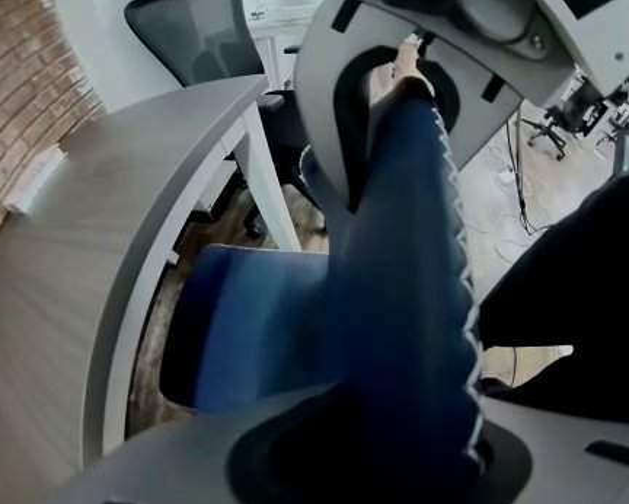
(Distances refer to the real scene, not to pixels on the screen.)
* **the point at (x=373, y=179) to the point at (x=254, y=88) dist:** 0.34 metres
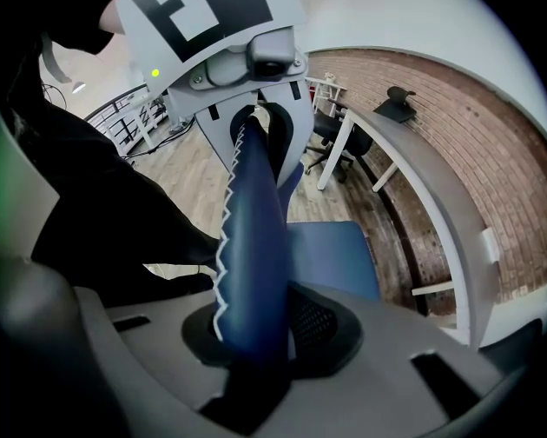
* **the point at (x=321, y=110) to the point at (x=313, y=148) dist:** 1.70 metres
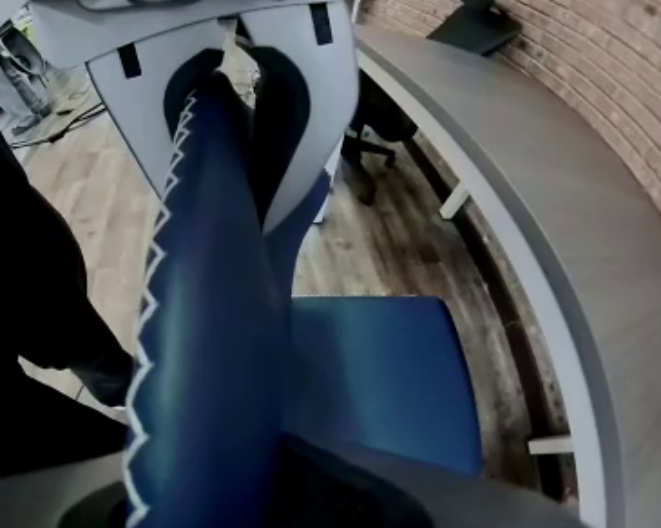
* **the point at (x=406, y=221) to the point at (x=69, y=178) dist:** 1.81 metres
